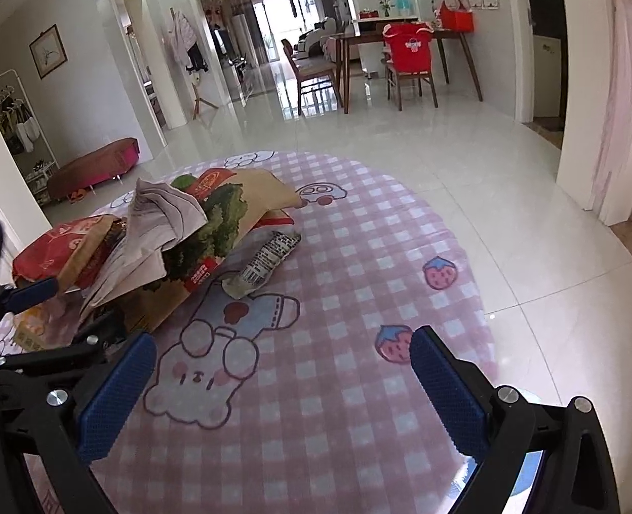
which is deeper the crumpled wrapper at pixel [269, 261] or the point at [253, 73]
the point at [253, 73]
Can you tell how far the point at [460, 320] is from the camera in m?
0.16 meters
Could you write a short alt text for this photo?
A robot gripper's two blue-padded fingers reach toward a pile of bags and wrappers in a bright home.
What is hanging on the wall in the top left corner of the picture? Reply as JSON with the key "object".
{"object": "framed picture"}
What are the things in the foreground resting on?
They are on a round surface with a pink-purple and white checked pattern, decorated with cartoon characters and strawberries.
